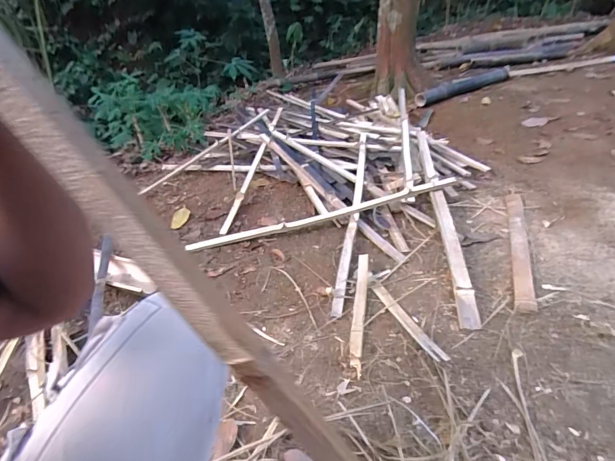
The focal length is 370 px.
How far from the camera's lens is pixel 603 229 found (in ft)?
3.778

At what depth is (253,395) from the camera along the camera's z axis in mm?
762

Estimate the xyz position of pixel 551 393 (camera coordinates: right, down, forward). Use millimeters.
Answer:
(461, 311, 762)

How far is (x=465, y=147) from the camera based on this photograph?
5.328 ft

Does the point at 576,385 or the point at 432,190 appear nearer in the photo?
the point at 576,385

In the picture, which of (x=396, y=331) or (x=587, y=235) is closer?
(x=396, y=331)

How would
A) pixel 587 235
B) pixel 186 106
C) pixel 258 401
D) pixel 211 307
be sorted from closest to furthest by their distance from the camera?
pixel 211 307 → pixel 258 401 → pixel 587 235 → pixel 186 106

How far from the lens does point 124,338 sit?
1.242 ft

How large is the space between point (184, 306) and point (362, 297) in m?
0.795

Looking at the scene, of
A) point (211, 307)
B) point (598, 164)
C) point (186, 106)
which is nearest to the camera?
point (211, 307)

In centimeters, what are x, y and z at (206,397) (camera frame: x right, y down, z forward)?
(-10.4, 17.0, 37.0)

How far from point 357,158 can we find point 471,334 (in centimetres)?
83.5

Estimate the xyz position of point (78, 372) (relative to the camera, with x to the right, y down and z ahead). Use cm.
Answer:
(-23.9, 14.8, 36.5)

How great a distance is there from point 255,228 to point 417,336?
23.64 inches

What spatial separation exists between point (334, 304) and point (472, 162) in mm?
870

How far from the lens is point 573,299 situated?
3.115 ft

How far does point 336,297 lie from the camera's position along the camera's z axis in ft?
3.173

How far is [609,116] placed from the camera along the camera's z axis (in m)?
1.739

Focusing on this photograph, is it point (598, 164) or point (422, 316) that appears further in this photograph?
point (598, 164)

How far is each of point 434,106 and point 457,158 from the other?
65.2 centimetres

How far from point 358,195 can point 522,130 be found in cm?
92.1

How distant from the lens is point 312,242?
119.4cm

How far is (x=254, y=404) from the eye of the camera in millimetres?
745
